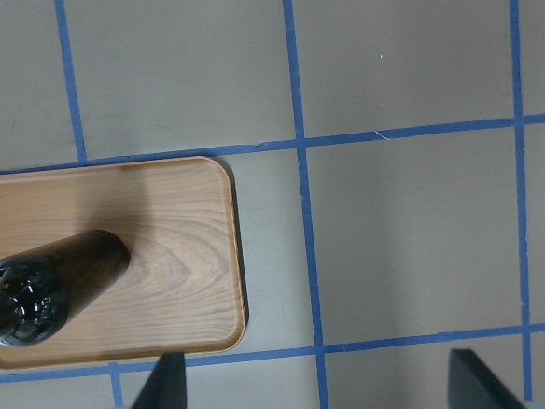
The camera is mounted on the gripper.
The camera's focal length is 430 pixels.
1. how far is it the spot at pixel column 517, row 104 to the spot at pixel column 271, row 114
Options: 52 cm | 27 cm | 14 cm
27 cm
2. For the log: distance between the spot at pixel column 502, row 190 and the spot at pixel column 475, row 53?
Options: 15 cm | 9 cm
15 cm
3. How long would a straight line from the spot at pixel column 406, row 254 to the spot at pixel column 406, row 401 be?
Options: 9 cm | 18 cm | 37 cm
18 cm
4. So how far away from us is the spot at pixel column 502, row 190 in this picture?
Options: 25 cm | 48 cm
48 cm
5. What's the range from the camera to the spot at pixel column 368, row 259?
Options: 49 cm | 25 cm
49 cm
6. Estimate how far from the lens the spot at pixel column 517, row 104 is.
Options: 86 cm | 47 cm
47 cm
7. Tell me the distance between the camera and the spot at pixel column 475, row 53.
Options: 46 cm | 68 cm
46 cm
